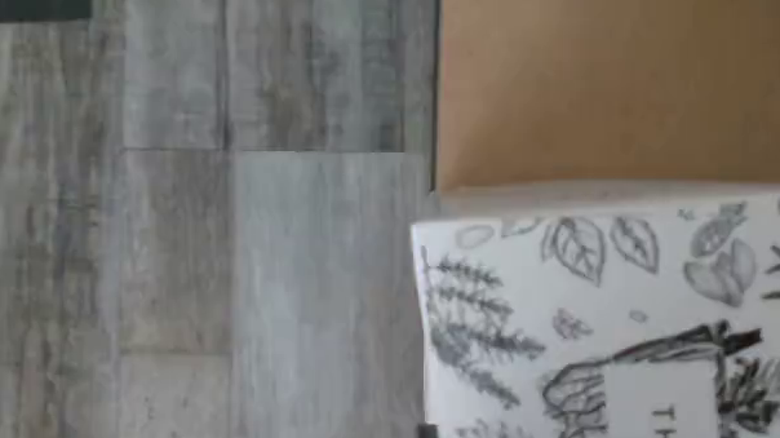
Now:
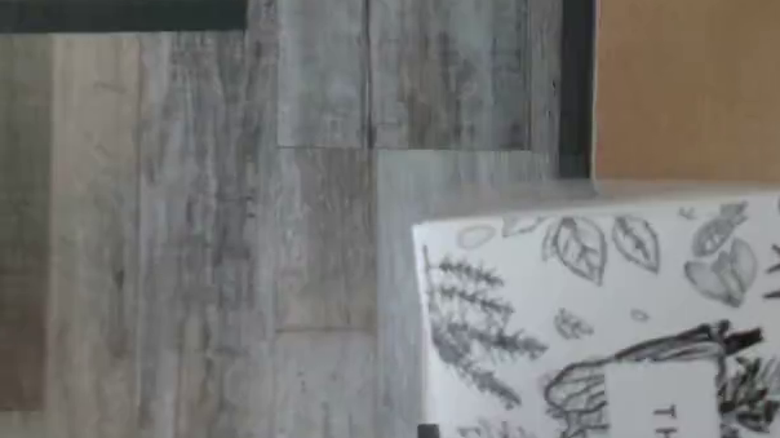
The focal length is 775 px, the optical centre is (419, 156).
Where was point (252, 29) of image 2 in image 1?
[97, 18]
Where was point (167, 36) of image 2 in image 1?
[8, 28]
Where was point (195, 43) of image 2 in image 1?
[38, 35]
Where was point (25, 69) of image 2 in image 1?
out of view
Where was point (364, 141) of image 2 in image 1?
[220, 142]
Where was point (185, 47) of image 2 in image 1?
[27, 39]
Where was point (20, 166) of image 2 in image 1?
out of view
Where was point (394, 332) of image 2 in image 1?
[251, 354]
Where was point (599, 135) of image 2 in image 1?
[440, 134]
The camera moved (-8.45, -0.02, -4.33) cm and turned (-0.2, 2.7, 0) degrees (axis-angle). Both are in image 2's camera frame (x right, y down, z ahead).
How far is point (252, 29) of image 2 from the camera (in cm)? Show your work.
In image 1: (97, 18)
Lens distortion: small
Without the rotation = (97, 18) rotated by (0.2, -2.7, 0) degrees = (53, 12)
Parallax in x = 53 − 252 = -199 px
Pixels from centre = 53 − 419 = -366 px
Depth = (focal length × move right − pixels from centre × move ahead) / parallax = (775 × (-8.45) − (-366) × (-4.33)) / (-199) = (-6548.75 − 1584.78) / (-199) = -8133.53 / (-199) = 40.9 cm
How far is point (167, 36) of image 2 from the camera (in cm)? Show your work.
In image 1: (8, 28)
Lens distortion: small
Without the rotation = (8, 28) rotated by (0.2, -2.7, 0) degrees = (-40, 22)
Parallax in x = -40 − 167 = -207 px
Pixels from centre = -40 − 419 = -459 px
Depth = (focal length × move right − pixels from centre × move ahead) / parallax = (775 × (-8.45) − (-459) × (-4.33)) / (-207) = (-6548.75 − 1987.47) / (-207) = -8536.22 / (-207) = 41.2 cm
